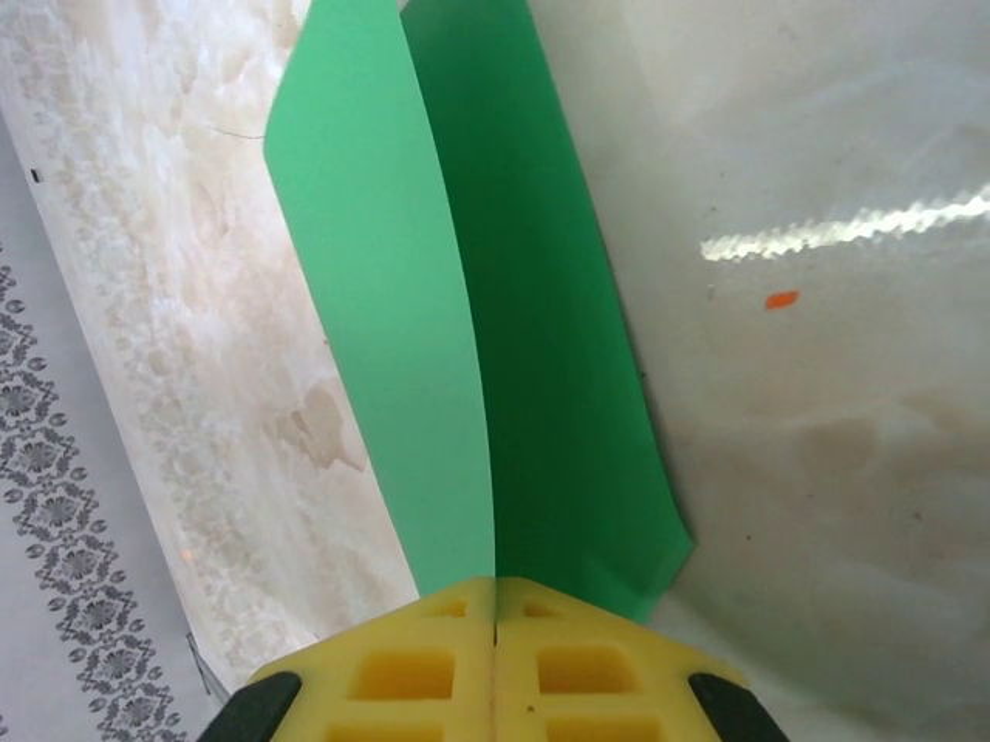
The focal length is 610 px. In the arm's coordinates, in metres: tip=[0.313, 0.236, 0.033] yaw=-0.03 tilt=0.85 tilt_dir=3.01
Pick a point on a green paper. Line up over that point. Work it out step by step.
Green paper: pixel (590, 526)
Spot straight below the gripper: (582, 554)
Error right in the image ≈ 0.001 m
Error up in the image ≈ 0.006 m
Image right, in the arm's axes = (cos(yaw), sin(yaw)) = (cos(-0.03), sin(-0.03)) = (1.000, -0.030)
Image up, in the arm's axes = (-sin(yaw), cos(yaw)) = (0.030, 1.000)
Move = error right * image right + error up * image up = 0.001 * (1.000, -0.030) + 0.006 * (0.030, 1.000) = (0.001, 0.006) m
Target = tip + move = (0.313, 0.236) + (0.001, 0.006) = (0.314, 0.242) m
Length of the move = sqrt(0.001^2 + 0.006^2) = 0.006 m
Lined up to begin with (within 0.02 m)? 0.006 < 0.02, so yes
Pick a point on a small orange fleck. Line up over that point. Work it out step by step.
Small orange fleck: pixel (781, 300)
Spot straight below the gripper: (582, 554)
Error right in the image ≈ 0.026 m
Error up in the image ≈ 0.050 m
Image right, in the arm's axes = (cos(yaw), sin(yaw)) = (cos(-0.03), sin(-0.03)) = (1.000, -0.030)
Image up, in the arm's axes = (-sin(yaw), cos(yaw)) = (0.030, 1.000)
Move = error right * image right + error up * image up = 0.026 * (1.000, -0.030) + 0.050 * (0.030, 1.000) = (0.028, 0.049) m
Target = tip + move = (0.313, 0.236) + (0.028, 0.049) = (0.341, 0.285) m
Length of the move = sqrt(0.028^2 + 0.049^2) = 0.056 m
Lined up to begin with (within 0.02 m)? 0.056 >= 0.02, so no
